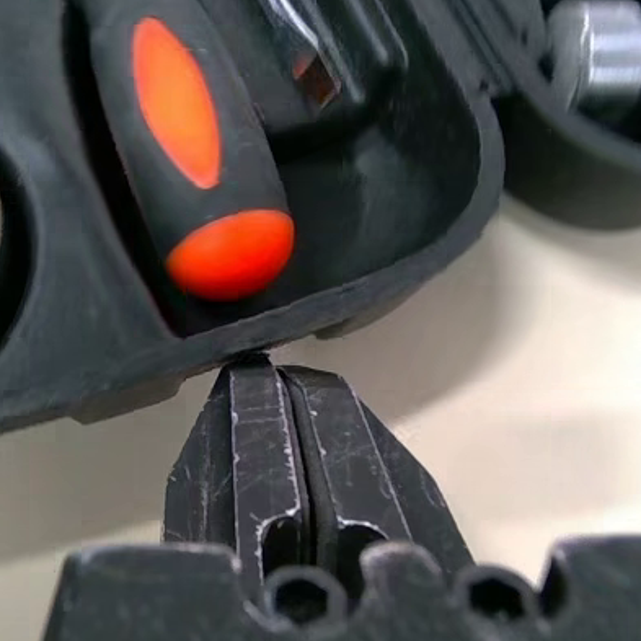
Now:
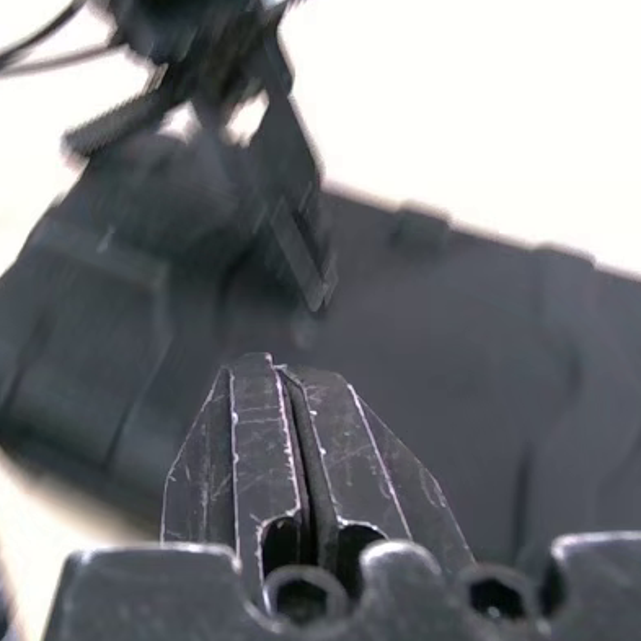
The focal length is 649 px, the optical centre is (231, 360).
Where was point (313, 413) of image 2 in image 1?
on the gripper
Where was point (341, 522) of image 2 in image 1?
on the gripper
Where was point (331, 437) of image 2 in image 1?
on the gripper
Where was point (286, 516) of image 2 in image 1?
on the gripper
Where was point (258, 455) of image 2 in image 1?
on the gripper
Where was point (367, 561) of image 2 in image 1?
on the gripper
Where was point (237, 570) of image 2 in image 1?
on the gripper
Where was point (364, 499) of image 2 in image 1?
on the gripper
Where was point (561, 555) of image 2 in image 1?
on the gripper
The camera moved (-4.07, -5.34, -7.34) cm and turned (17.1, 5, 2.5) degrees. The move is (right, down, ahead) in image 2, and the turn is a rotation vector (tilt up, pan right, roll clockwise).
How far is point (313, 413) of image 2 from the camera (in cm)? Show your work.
Same point in image 1: it moves with the camera, so can't triangulate
Depth by eye ≈ 7.7 cm
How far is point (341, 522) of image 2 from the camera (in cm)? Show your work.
Same point in image 1: it moves with the camera, so can't triangulate
Depth by eye ≈ 6.2 cm
